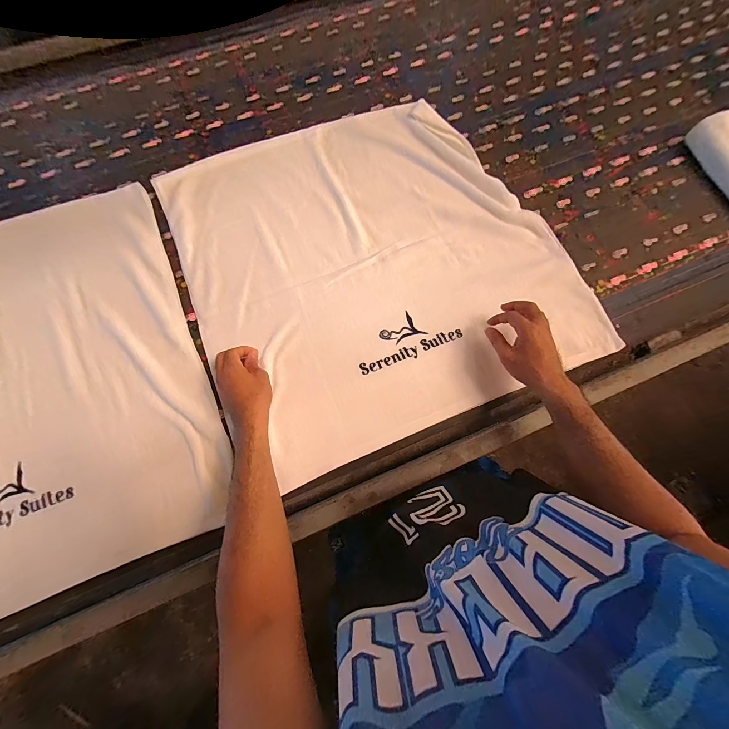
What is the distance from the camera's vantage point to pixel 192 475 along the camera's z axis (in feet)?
1.653

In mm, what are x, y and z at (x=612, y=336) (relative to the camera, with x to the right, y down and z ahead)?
(466, -53, 583)

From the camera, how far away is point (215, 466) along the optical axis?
1.672ft

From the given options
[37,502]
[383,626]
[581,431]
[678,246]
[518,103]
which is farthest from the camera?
[518,103]

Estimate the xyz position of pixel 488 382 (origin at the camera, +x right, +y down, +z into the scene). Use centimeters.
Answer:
(22.0, 3.2, 54.9)

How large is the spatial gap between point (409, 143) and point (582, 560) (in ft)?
2.677

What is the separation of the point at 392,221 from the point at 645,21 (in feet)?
3.498

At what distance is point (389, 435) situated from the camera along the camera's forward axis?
548mm

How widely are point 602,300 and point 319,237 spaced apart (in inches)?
23.04

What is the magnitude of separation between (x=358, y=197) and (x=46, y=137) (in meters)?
0.793

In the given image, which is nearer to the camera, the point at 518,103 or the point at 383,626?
the point at 383,626

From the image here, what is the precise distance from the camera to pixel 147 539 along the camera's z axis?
0.486 meters

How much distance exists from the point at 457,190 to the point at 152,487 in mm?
818

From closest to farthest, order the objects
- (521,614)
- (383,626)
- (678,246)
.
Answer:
(521,614) < (383,626) < (678,246)

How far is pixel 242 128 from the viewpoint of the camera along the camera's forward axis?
0.757 meters

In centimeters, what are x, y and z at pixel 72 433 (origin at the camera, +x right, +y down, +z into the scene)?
(-50.8, 11.9, 54.0)

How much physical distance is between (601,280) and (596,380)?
0.695 ft

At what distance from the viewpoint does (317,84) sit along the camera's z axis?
797 mm

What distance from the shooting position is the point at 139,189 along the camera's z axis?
0.675m

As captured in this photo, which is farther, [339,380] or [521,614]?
[339,380]

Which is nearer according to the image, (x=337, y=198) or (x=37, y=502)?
(x=37, y=502)

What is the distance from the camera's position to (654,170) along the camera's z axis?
715mm

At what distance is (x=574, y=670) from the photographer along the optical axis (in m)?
0.183
